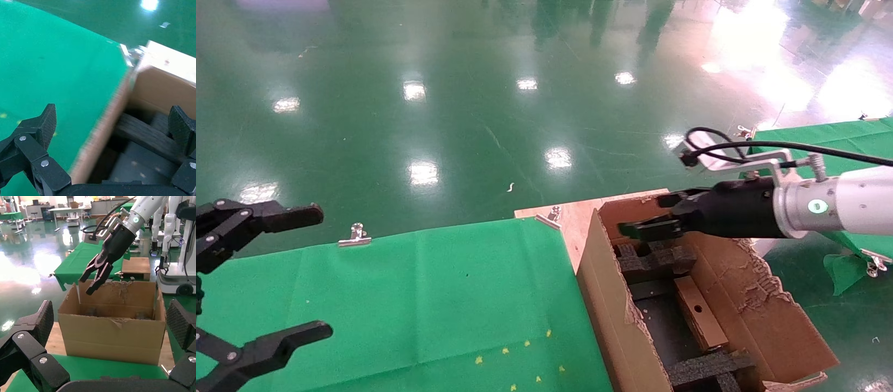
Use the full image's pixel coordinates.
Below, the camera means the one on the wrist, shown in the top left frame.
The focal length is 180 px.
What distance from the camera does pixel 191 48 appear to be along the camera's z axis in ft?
1.702

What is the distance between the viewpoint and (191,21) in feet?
1.770

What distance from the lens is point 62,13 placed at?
59.3 centimetres

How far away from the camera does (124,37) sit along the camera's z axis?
55.2 centimetres

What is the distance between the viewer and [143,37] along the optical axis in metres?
0.545

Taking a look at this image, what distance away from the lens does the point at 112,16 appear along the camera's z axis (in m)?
0.576

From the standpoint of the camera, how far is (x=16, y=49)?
571 millimetres

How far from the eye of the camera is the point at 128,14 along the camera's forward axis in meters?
0.570

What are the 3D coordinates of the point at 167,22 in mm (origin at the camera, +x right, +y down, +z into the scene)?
(216, -234, 548)

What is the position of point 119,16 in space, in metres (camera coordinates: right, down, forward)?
(0.070, -0.262, 0.573)

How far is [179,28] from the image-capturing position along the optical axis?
53.9cm

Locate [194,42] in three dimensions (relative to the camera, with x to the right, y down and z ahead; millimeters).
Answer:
(287, -165, 522)
